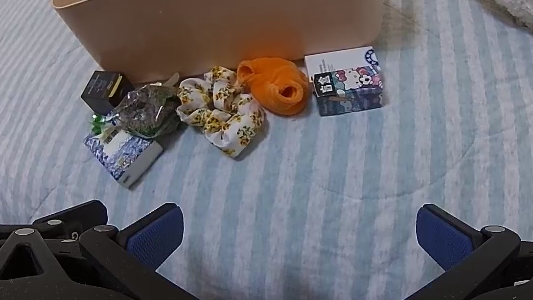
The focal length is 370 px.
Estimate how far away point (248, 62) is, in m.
0.28
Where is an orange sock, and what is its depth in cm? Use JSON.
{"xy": [275, 84], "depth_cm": 26.7}
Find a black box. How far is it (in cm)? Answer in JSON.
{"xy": [104, 87], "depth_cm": 28.8}
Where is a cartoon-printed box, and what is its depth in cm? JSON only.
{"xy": [349, 83], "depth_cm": 26.2}
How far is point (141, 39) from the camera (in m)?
0.27
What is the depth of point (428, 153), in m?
0.25
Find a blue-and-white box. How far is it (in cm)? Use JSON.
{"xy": [124, 153], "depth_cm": 25.8}
